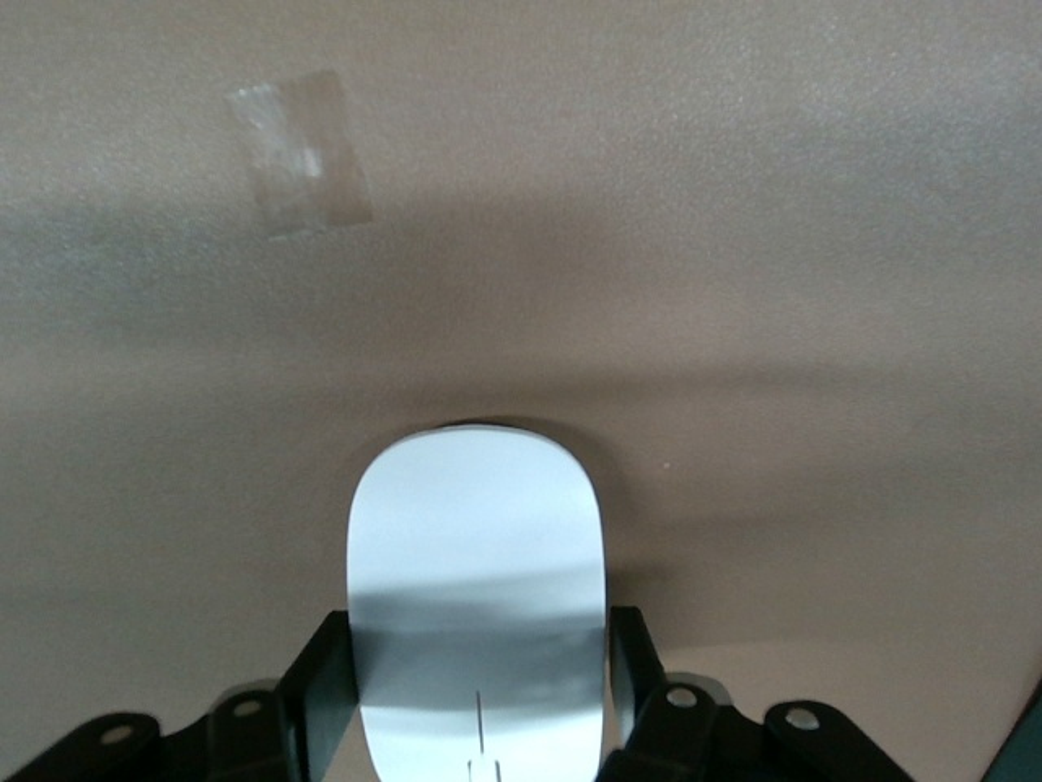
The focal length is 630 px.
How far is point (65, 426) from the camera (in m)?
0.15
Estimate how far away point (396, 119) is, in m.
0.13
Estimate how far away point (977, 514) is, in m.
0.15
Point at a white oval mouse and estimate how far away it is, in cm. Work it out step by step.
Location: (476, 544)
Edge pixels: (349, 603), (604, 603)
Apparent size = 604 − 349 = 255 px
Real size ≈ 5.9 cm
Depth = focal length × real size / apparent size = 630 × 5.9 / 255 = 14.6 cm
